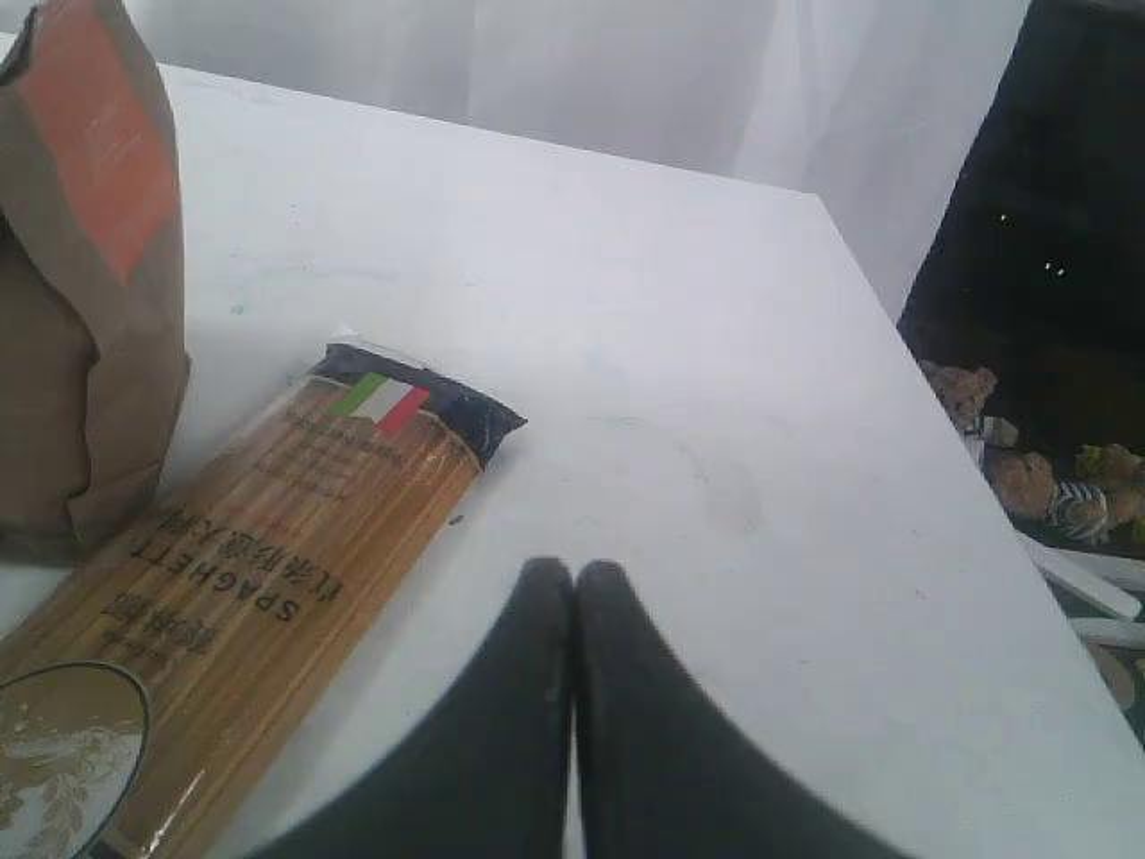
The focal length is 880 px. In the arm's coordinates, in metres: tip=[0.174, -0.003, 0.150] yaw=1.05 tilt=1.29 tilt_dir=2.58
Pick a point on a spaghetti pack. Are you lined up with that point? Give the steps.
Spaghetti pack: pixel (253, 593)
Spot straight below the gripper: below the picture
Offset right in the picture ≈ -0.076 m
Offset up in the picture ≈ 0.102 m
Picture right, in the arm's axes = (cos(yaw), sin(yaw)) = (cos(1.05), sin(1.05)) = (0.498, 0.867)
Picture up, in the arm's axes = (-sin(yaw), cos(yaw)) = (-0.867, 0.498)
Move = offset right × picture right + offset up × picture up = -0.076 × (0.498, 0.867) + 0.102 × (-0.867, 0.498) = (-0.126, -0.015) m
Goal = tip + move = (0.174, -0.003) + (-0.126, -0.015) = (0.048, -0.018) m
Length of the move = √((-0.126)² + (-0.015)²) = 0.127 m
Lined up (within 0.02 m)? 0.127 ≥ 0.02, so no
